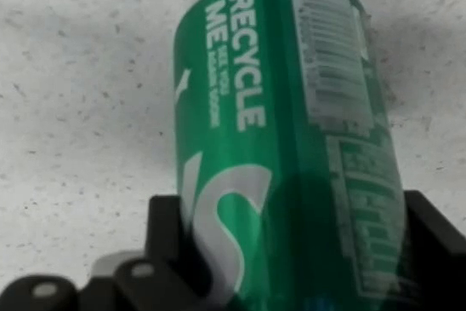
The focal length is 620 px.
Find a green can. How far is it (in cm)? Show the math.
Location: (277, 99)
Edges: (176, 175), (395, 159)
Size in the image = √((395 - 176)² + (175 - 159)²) = 220 px
Real size ≈ 5.3 cm
Distance = focal length · real size / size in the image = 620 · 5.3 / 220 = 14.9 cm
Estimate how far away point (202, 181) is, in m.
0.15
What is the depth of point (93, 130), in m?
0.23
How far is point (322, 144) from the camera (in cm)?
14.1
